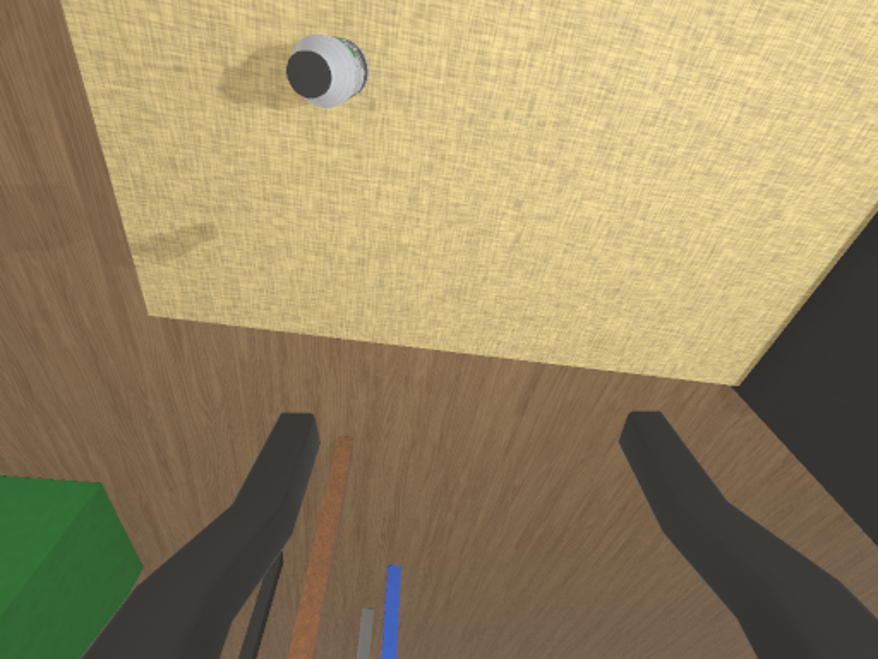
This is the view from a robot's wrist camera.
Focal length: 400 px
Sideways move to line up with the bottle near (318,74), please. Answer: left 96 millimetres
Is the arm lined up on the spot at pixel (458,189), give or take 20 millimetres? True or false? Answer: false
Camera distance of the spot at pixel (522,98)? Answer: roughly 449 millimetres
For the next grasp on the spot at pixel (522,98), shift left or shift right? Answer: right
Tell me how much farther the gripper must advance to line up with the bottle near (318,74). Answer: roughly 268 millimetres
